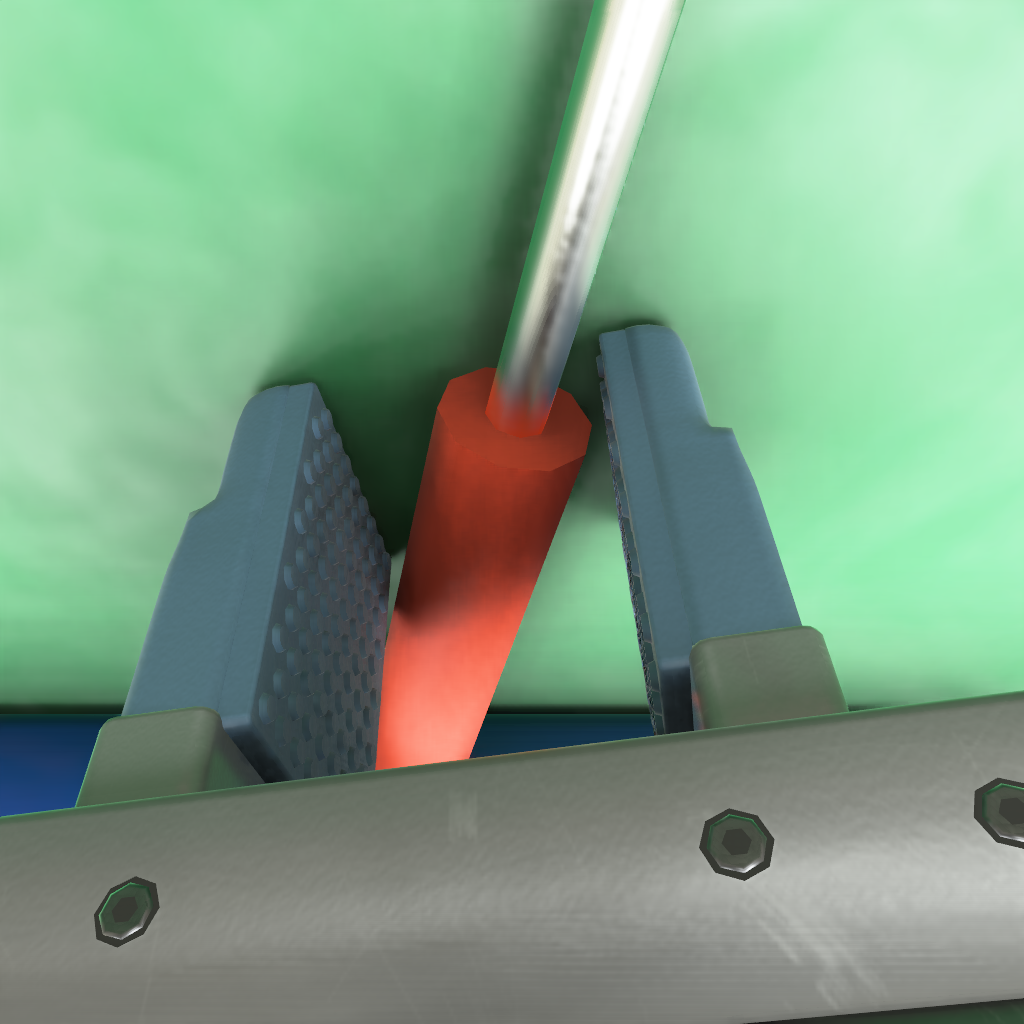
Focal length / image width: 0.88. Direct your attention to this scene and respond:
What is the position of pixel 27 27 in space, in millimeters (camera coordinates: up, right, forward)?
(47, -47, 88)

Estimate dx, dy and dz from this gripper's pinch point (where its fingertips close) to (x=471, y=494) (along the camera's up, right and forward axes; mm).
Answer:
(-5, -1, -20)

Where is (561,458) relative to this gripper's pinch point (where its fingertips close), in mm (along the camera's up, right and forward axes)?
(-1, 10, -21)

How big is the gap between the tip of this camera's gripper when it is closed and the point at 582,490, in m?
0.017

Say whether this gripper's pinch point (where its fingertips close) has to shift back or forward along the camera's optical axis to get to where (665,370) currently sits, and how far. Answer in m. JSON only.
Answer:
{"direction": "back", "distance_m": 0.024}

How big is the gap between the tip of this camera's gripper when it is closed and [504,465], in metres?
0.025

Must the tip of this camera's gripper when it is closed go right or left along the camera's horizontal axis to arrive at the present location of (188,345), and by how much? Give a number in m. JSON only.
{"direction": "left", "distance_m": 0.037}

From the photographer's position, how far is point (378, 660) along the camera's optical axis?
0.130 metres

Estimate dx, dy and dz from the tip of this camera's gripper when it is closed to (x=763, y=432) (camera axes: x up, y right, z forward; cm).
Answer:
(0.4, 4.1, 0.0)

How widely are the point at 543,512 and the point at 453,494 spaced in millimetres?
12

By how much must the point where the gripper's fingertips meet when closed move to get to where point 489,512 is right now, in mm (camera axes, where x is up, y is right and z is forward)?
(-8, 1, -19)

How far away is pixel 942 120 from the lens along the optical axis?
99mm

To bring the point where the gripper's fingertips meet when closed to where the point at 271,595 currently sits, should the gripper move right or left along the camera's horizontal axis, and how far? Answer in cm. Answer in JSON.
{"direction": "left", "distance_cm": 2.1}

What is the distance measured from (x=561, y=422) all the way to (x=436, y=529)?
0.021 m

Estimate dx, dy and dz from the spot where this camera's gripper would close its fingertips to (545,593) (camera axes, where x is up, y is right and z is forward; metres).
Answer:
(-0.021, 0.010, 0.024)

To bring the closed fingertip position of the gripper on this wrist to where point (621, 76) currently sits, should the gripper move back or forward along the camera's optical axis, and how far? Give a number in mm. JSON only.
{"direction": "back", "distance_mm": 50}

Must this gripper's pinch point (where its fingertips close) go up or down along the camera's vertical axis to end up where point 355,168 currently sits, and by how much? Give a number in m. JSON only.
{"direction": "up", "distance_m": 0.030}

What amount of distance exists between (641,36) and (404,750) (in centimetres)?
11.5

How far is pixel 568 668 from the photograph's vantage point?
0.172m

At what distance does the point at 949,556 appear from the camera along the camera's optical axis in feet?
0.505
